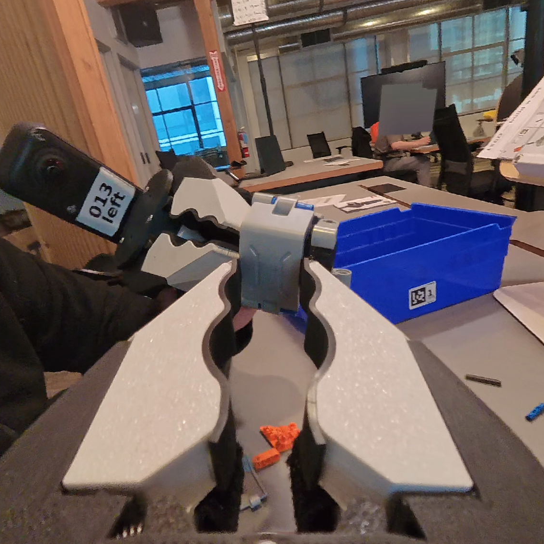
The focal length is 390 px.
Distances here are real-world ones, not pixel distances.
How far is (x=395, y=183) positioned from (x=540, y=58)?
2.434 ft

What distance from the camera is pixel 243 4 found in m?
2.633

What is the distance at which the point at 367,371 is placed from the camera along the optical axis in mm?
83

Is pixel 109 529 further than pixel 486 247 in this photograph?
No

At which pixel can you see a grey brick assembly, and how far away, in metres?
(275, 254), 0.141 metres

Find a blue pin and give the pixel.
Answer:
[536,412]

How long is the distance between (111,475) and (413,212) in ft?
2.301

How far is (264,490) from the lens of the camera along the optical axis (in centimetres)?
28.7

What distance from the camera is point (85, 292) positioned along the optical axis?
0.471 meters

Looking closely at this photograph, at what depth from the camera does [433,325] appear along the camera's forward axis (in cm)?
48.4

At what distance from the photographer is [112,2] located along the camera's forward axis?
4.809m

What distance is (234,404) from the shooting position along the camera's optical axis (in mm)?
402

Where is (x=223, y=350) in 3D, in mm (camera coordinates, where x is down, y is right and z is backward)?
(22, -13, -103)

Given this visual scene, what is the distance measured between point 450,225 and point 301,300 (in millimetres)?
560

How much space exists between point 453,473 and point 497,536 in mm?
10

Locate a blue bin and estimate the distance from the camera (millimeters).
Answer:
(422,259), 473 millimeters

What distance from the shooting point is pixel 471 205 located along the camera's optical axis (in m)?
1.065

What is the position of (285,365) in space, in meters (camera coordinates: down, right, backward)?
(0.116, 0.016, -0.458)
